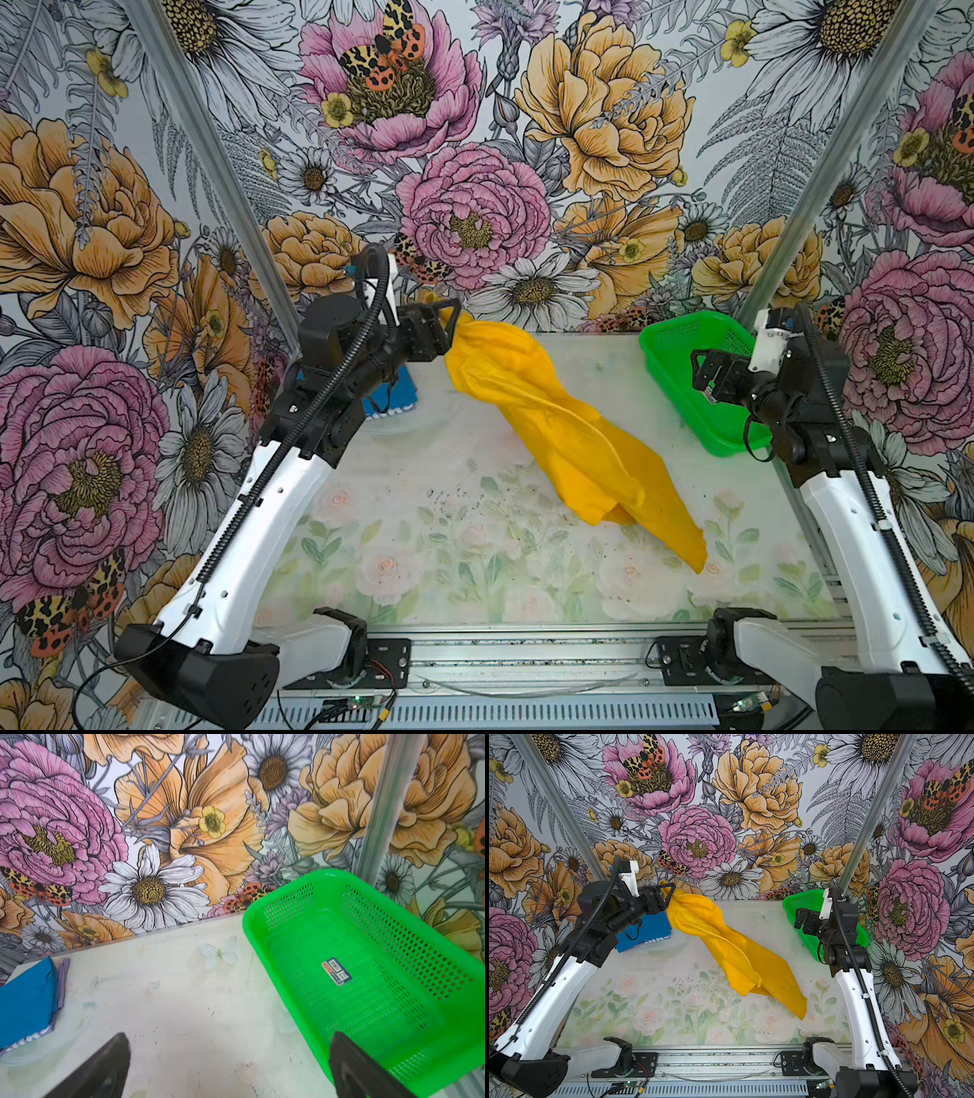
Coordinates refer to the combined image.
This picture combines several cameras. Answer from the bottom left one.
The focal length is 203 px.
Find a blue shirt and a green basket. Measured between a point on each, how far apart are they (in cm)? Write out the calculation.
Blue shirt: at (7, 1018), depth ≈ 53.5 cm
Green basket: at (399, 930), depth ≈ 36.7 cm
Offset in the image plane ≈ 92.1 cm
Depth offset = 53.5 − 36.7 = 16.8 cm
Straight-line distance = √(offset in the image plane² + depth offset²) = √(92.1² + 16.8²) = 93.6 cm
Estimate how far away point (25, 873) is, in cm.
51.5
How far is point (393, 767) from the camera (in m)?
0.36
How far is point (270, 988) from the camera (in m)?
0.44
